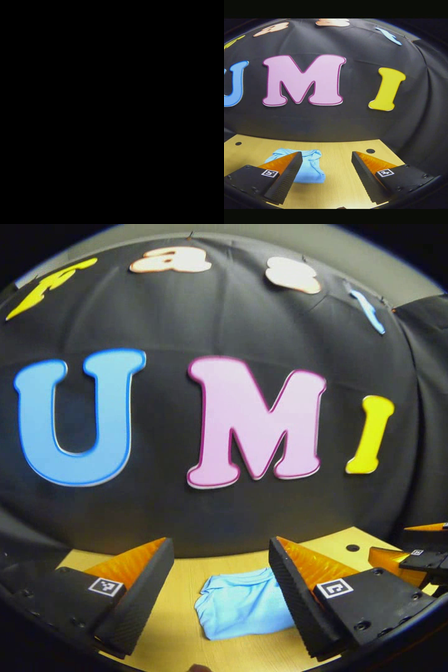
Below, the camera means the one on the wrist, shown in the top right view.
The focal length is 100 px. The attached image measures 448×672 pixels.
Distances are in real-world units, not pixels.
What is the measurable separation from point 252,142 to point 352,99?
0.709 metres

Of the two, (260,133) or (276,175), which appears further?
(260,133)

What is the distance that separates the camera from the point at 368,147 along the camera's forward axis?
56.2 centimetres

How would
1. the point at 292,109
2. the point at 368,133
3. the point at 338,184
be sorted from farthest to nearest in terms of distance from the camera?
the point at 368,133
the point at 292,109
the point at 338,184

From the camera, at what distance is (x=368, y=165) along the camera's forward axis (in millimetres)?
91

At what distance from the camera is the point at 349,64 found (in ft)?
1.078

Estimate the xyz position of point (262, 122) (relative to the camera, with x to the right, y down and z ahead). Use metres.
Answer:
(-0.409, 0.055, 0.404)

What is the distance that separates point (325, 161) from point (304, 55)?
0.548m

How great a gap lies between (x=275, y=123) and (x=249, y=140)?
333 millimetres

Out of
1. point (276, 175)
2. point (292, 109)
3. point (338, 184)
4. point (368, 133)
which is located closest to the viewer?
point (276, 175)

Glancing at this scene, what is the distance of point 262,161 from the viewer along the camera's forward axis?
0.291 m

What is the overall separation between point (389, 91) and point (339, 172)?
51.4 centimetres

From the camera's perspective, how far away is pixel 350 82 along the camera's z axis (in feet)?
1.235

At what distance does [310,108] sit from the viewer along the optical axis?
419 mm

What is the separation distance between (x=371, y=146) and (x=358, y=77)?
0.496m

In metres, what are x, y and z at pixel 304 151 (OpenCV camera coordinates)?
(-0.172, 0.247, 0.461)

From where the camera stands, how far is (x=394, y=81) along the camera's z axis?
0.394 m

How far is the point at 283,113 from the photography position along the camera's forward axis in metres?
0.405

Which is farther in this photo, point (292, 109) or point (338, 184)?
point (292, 109)

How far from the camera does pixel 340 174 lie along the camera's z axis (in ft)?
1.058

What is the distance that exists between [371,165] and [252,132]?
0.714 m

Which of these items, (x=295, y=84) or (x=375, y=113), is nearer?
(x=295, y=84)

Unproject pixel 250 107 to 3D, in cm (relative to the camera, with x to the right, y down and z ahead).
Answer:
(-44.6, -4.2, 32.9)
